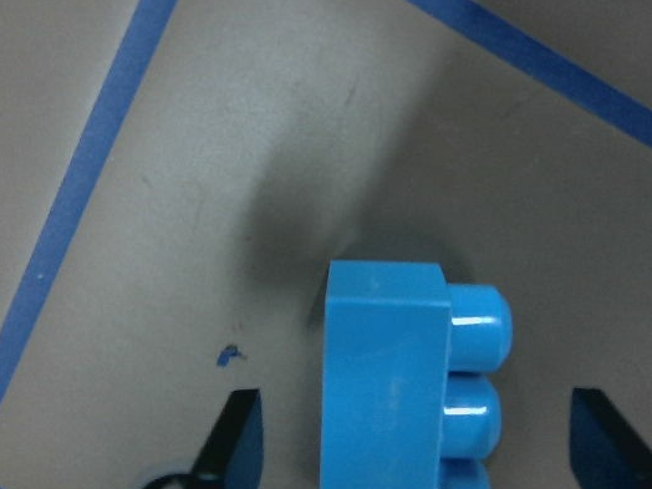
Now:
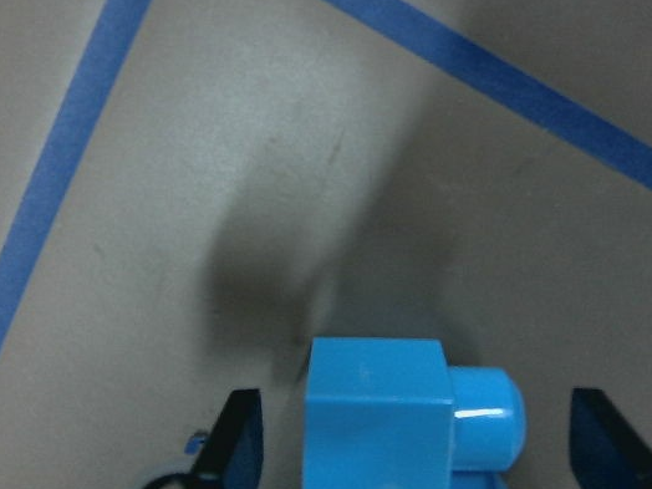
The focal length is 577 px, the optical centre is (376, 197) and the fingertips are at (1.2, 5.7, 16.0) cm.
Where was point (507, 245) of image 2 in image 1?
[497, 179]
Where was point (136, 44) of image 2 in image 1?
out of view
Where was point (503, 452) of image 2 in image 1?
[492, 352]
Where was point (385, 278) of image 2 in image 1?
[392, 208]
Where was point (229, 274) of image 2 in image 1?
[258, 203]
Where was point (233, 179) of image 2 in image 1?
[262, 118]
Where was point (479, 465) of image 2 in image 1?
[472, 365]
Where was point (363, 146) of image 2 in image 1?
[375, 90]
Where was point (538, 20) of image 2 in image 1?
out of view
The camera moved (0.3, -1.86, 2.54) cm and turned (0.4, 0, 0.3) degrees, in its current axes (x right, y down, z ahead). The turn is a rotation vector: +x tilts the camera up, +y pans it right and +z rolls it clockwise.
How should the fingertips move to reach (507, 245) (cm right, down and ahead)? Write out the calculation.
Same point in image 1: (497, 179)
Lens distortion: small
With the camera's turn undone = (497, 179) rotated by (-0.4, 0, -0.3) degrees = (497, 182)
Shift in y = 182 - 245 = -63 px
Pixels from centre = 182 - 197 = -15 px
Depth = (focal length · move down - pixels from centre · move ahead) / shift = (577 · (-1.86) - (-15) · 2.54) / (-63) = (-1073.22 - (-38.1)) / (-63) = -1035.12 / (-63) = 16.4 cm
Right of the camera = (x - centre x) · depth / focal length = (507 - 376) · 16.4 / 577 = 3.7 cm
Down from the camera = (y - centre y) · depth / focal length = (245 - 197) · 16.4 / 577 = 1.4 cm
From the fingertips = (right, down, depth) - fingertips = (3.7, 1.4, 16.4) - (1.2, 5.7, 16.0) = (2.5, -4.3, 0.4) cm
Between the fingers? no
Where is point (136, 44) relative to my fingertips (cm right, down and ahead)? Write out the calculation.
Same point in image 1: out of view, so can't triangulate
Depth ≈ 14.7 cm
Right of the camera = (x - centre x) · depth / focal length = (136 - 376) · 14.7 / 577 = -6.1 cm
Down from the camera = (y - centre y) · depth / focal length = (44 - 197) · 14.7 / 577 = -3.9 cm
From the fingertips = (right, down, depth) - fingertips = (-6.1, -3.9, 14.7) - (1.2, 5.7, 16.0) = (-7.3, -9.6, -1.3) cm
Between the fingers? no
